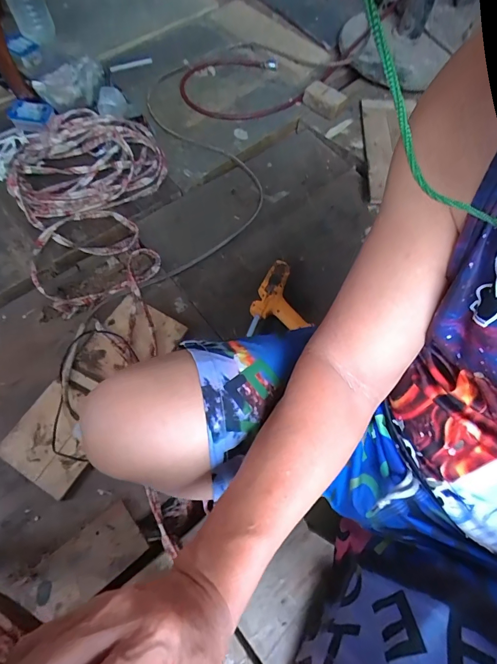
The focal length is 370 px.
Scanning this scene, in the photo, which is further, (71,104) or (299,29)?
(299,29)

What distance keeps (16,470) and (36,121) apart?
939 mm

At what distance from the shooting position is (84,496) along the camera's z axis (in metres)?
0.693

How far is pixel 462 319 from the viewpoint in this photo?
0.267 meters

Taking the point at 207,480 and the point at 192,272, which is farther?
the point at 192,272

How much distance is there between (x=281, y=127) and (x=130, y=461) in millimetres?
1085

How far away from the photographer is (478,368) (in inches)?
10.79

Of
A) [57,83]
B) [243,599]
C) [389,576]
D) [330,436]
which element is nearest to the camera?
[243,599]

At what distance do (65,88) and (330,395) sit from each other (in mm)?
1215

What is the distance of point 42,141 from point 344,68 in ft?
3.108

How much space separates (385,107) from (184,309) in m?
0.884

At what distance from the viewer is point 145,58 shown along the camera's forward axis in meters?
1.268

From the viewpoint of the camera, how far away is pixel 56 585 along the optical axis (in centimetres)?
62.5

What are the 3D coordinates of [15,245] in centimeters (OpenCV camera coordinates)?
(-55.2, -20.5, 88.8)

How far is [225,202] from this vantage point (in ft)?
3.318

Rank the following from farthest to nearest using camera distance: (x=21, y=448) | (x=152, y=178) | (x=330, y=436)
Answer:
(x=152, y=178) → (x=21, y=448) → (x=330, y=436)

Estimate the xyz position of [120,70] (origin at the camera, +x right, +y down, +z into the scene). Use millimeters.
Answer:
(-409, -833, 1192)

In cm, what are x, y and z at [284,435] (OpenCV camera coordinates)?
(3.0, 8.7, 31.2)

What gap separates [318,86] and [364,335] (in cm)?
109.3

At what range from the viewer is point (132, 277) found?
875 mm

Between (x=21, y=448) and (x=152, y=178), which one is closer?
(x=21, y=448)

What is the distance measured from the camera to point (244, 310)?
86.3cm

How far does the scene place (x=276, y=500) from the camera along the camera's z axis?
288 millimetres
